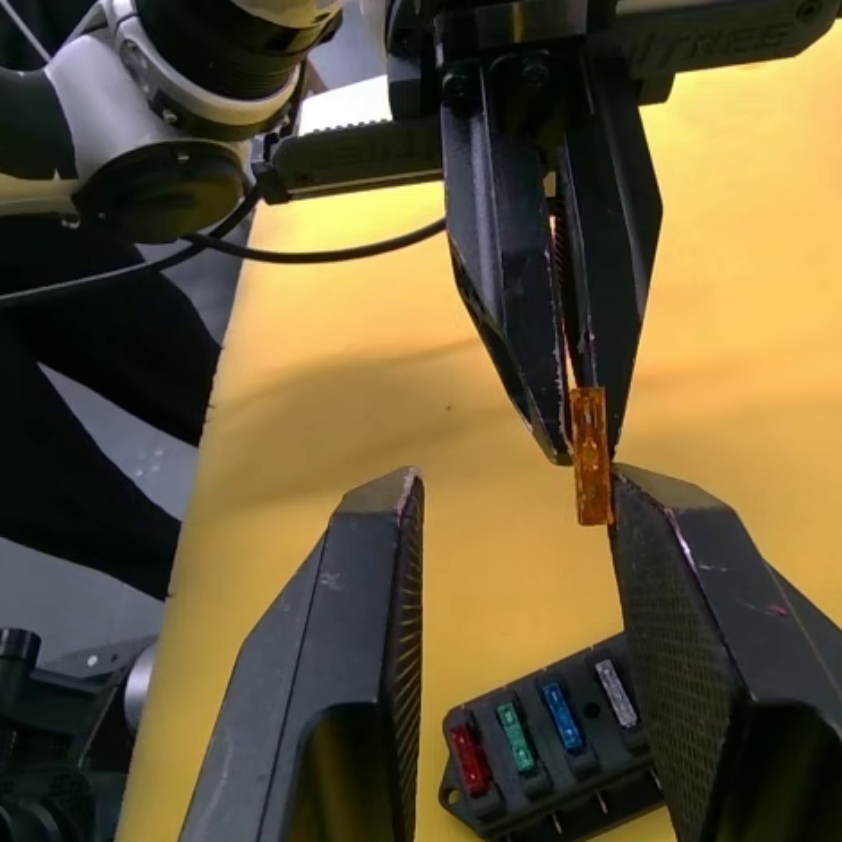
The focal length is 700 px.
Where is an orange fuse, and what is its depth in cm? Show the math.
Position in the image: (590, 434)
Edges: (586, 387), (596, 523)
Size in the image = √((596 - 586)² + (523 - 387)²) = 136 px
True size ≈ 2.0 cm
Depth = focal length × true size / size in the image = 700 × 2.0 / 136 = 10.3 cm
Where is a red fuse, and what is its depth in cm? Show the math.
Position in the image: (472, 756)
Edges: (462, 726), (482, 793)
Size in the image = √((482 - 462)² + (793 - 726)²) = 70 px
True size ≈ 1.9 cm
Depth = focal length × true size / size in the image = 700 × 1.9 / 70 = 19.0 cm
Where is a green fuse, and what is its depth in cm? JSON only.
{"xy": [507, 715], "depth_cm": 20.1}
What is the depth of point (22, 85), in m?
0.246
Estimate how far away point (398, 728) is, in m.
0.064
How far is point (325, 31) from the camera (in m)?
0.232
